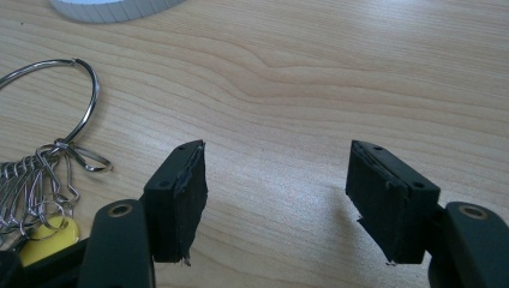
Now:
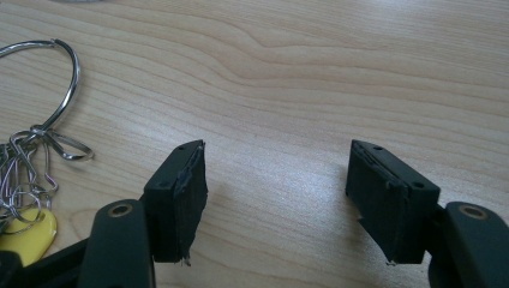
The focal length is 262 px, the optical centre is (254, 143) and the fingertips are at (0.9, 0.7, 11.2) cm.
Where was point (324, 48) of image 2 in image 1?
[325, 69]
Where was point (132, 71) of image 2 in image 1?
[147, 88]
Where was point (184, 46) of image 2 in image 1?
[195, 65]
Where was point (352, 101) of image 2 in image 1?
[351, 118]
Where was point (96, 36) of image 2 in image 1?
[113, 55]
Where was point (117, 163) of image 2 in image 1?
[134, 175]
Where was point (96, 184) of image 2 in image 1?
[115, 194]
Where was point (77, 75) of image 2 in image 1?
[96, 92]
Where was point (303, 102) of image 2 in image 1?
[306, 119]
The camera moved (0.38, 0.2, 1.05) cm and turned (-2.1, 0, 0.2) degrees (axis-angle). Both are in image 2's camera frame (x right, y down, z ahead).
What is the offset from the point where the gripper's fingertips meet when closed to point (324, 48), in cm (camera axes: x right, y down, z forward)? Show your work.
Same point in image 1: (325, 69)
Lens distortion: small
With the camera's turn undone = (325, 69) rotated by (2.1, 0, -0.2) degrees = (326, 58)
Parallax in y = 58 − 48 = 10 px
Pixels from centre = 58 − 143 = -85 px
Depth = (focal length × move down − pixels from centre × move ahead) / parallax = (262 × 0.2 − (-85) × 1.05) / 10 = (52.4 − (-89.25)) / 10 = 141.65 / 10 = 14.2 cm
Right of the camera = (x − centre x) × depth / focal length = (324 − 254) × 14.2 / 262 = 3.8 cm
Down from the camera = (y − centre y) × depth / focal length = (48 − 143) × 14.2 / 262 = -5.1 cm
Offset = (right, down, depth) − fingertips = (3.8, -5.1, 14.2) − (0.9, 0.7, 11.2) = (2.9, -5.8, 3.0) cm
Would the fingertips close on that exact spot? no
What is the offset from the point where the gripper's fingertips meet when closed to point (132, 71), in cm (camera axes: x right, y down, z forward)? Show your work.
Same point in image 1: (147, 88)
Lens distortion: small
With the camera's turn undone = (147, 88) rotated by (2.1, 0, -0.2) degrees = (146, 78)
Parallax in x = 146 − 132 = 14 px
Pixels from centre = 146 − 254 = -108 px
Depth = (focal length × move right − pixels from centre × move ahead) / parallax = (262 × 0.38 − (-108) × 1.05) / 14 = (99.56 − (-113.4)) / 14 = 212.96 / 14 = 15.2 cm
Right of the camera = (x − centre x) × depth / focal length = (132 − 254) × 15.2 / 262 = -7.1 cm
Down from the camera = (y − centre y) × depth / focal length = (71 − 143) × 15.2 / 262 = -4.2 cm
Offset = (right, down, depth) − fingertips = (-7.1, -4.2, 15.2) − (0.9, 0.7, 11.2) = (-8.0, -4.9, 4.0) cm
Would the fingertips close on that exact spot? no
